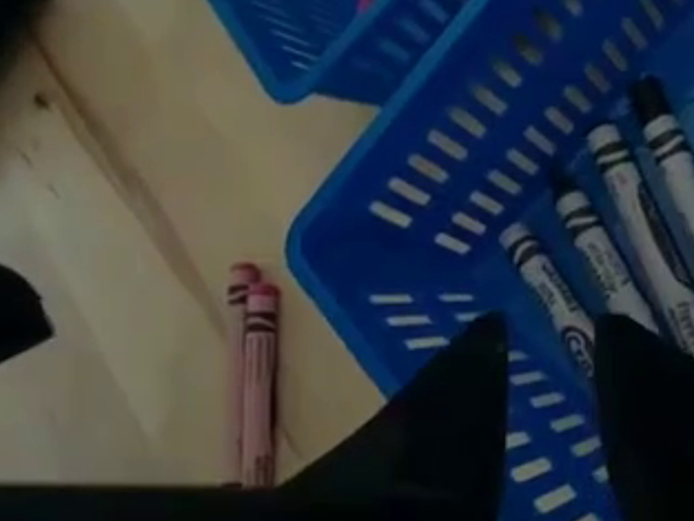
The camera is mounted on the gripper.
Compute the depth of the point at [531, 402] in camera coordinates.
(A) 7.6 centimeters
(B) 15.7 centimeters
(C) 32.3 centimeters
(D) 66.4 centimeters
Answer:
B
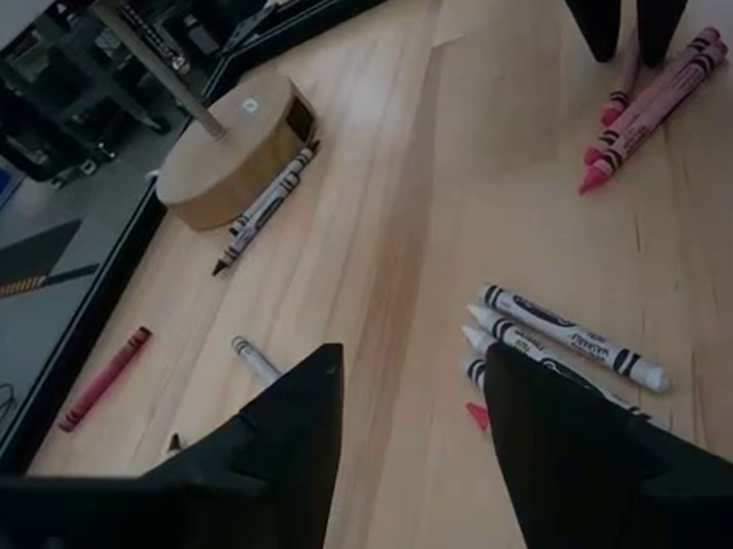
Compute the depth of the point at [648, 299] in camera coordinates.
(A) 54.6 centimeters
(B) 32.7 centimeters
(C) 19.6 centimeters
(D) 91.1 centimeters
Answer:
C
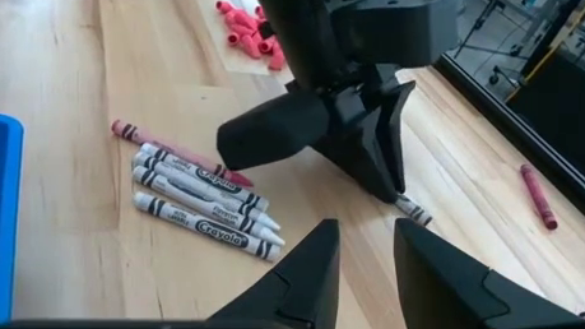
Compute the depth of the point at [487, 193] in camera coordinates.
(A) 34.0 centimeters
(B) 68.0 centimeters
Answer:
A
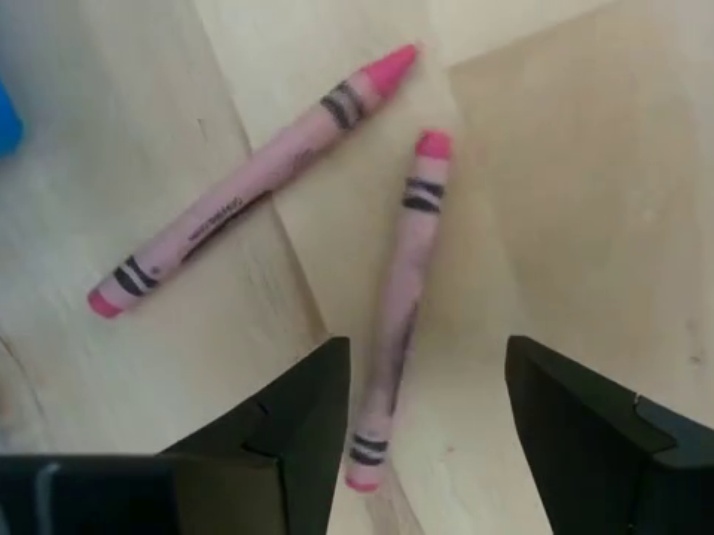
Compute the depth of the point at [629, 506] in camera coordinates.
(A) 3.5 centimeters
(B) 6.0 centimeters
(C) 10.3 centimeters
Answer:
B
